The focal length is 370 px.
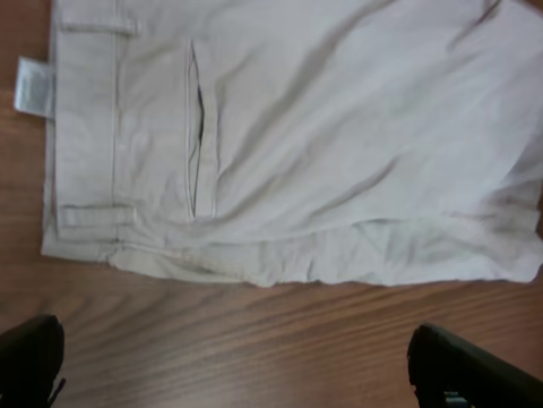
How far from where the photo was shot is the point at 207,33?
0.286m

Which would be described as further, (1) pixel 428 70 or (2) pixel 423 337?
(1) pixel 428 70

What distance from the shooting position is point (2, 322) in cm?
25.7

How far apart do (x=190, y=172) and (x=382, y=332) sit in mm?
254

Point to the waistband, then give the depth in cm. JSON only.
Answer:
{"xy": [85, 125], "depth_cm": 24.1}

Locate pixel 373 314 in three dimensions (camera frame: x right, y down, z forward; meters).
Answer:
(0.102, 0.111, 0.378)

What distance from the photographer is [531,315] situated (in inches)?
18.08

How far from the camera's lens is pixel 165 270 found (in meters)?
0.290

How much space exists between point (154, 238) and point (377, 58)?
0.260 meters

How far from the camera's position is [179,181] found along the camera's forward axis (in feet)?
0.904

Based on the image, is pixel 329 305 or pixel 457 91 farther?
pixel 457 91

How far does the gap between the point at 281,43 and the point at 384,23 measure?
10.9 centimetres

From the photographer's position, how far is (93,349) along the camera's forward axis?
280 millimetres

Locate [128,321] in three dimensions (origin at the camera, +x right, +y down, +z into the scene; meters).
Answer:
(-0.117, 0.096, 0.291)

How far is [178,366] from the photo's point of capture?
1.000 ft

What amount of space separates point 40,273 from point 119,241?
0.070 m

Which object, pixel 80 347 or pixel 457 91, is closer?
pixel 80 347

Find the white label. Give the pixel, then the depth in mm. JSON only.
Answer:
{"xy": [33, 84], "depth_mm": 248}

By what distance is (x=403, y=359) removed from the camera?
389mm
